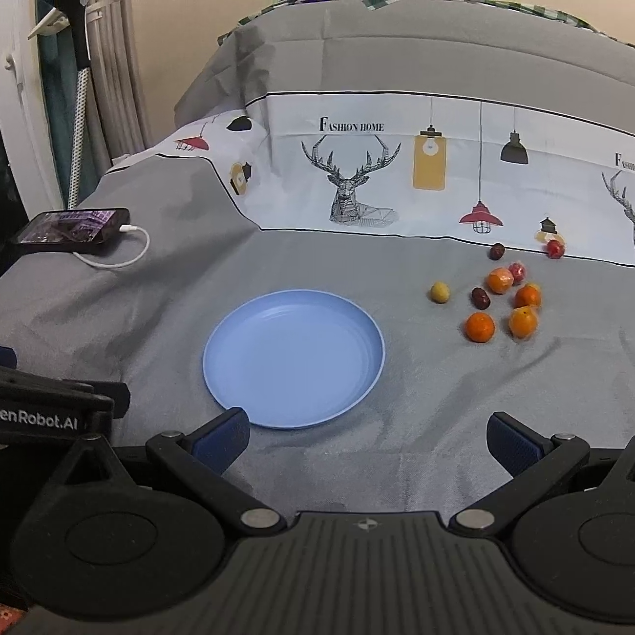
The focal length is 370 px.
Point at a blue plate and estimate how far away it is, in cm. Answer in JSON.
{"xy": [226, 386], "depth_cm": 37.0}
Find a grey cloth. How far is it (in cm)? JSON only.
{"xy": [592, 391], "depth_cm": 37.6}
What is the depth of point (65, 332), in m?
0.262
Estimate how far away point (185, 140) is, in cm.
54.0
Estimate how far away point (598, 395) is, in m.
0.372
